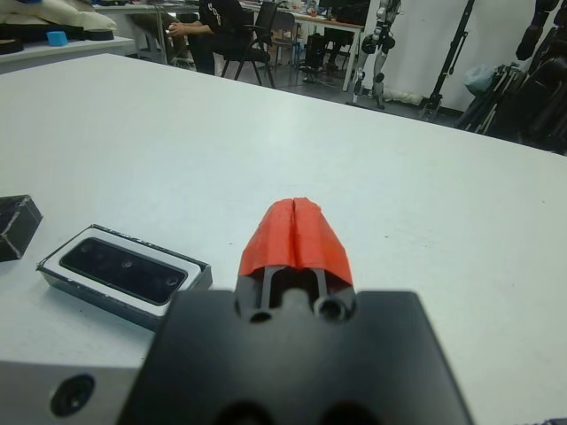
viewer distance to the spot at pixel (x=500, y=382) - 6.7 in.
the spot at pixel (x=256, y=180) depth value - 12.8 in.
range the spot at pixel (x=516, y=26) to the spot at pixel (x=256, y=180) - 138.1 in.
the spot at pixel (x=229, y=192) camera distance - 11.8 in.
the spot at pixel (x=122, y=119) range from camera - 16.5 in.
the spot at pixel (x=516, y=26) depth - 93.7 in.
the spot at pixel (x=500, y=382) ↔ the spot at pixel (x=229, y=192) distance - 11.1 in.
